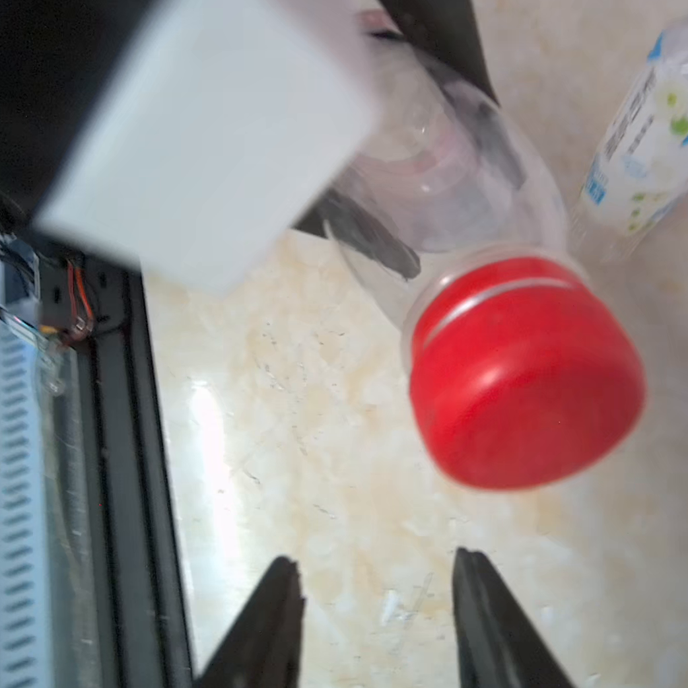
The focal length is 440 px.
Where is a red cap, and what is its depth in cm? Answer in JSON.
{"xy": [526, 372], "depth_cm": 5.6}
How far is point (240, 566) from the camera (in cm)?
31.4
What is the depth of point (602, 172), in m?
0.30
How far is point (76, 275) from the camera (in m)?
0.39
